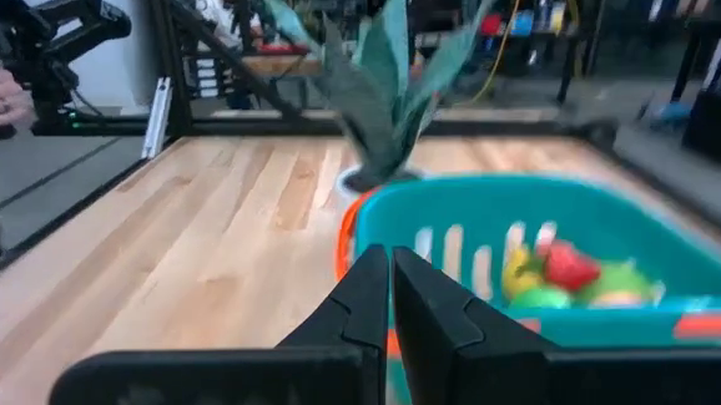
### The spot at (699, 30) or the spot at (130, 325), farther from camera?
spot at (699, 30)

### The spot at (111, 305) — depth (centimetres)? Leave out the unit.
34.3

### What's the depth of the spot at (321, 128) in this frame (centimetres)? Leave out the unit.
72.9

